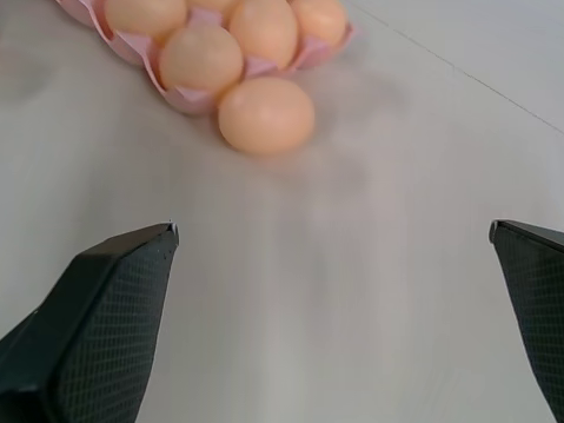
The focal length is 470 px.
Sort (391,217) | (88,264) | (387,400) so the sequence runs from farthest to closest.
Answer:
(391,217) > (387,400) > (88,264)

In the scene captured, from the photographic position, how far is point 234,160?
0.243m

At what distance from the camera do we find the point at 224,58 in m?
0.222

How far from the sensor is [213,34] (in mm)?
226

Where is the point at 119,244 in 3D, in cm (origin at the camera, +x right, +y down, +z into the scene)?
(-2.9, 0.6, 8.4)

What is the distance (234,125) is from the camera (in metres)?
0.223

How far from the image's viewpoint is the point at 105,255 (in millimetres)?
77

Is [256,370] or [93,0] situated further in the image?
[93,0]

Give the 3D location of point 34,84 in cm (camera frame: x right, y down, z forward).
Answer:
(-13.2, -6.8, 25.6)

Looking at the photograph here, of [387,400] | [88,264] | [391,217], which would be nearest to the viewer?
[88,264]

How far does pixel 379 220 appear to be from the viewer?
232 millimetres

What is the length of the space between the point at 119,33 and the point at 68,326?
21.1 centimetres

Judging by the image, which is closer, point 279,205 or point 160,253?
point 160,253

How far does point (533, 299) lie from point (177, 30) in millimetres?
218

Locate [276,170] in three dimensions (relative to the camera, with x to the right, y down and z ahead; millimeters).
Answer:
(-3, -22, 244)

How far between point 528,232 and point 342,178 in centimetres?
16.3

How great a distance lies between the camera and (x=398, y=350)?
7.21 inches

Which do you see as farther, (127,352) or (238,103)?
(238,103)

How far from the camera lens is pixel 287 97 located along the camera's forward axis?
222mm

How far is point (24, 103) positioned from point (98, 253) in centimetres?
20.5

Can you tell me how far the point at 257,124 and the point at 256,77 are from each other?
0.115ft

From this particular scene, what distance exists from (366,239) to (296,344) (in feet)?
0.216

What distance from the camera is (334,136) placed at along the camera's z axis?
0.267 m
